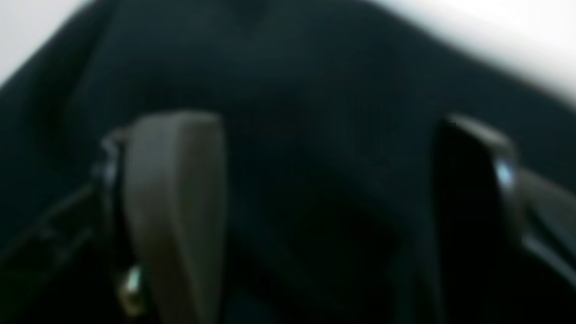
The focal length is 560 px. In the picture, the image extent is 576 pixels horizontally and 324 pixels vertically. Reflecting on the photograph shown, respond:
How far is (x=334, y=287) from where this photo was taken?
20.0 centimetres

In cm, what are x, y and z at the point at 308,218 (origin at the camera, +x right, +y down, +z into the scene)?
(0.8, 2.1, 20.7)

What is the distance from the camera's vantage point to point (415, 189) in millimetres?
207

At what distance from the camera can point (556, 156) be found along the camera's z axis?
0.214m

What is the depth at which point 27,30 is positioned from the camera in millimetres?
246

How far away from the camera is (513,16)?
0.243m

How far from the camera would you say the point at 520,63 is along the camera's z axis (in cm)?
23.6

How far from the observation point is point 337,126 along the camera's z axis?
0.666 ft

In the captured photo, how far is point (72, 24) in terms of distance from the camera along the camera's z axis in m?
0.240

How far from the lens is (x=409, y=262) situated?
20.0 cm
